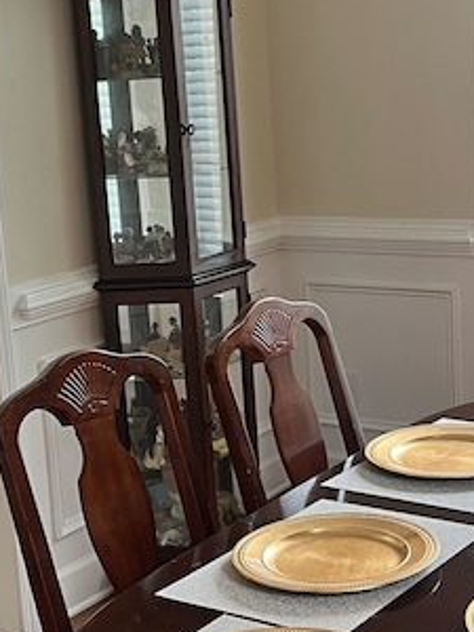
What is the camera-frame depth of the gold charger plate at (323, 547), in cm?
203.5
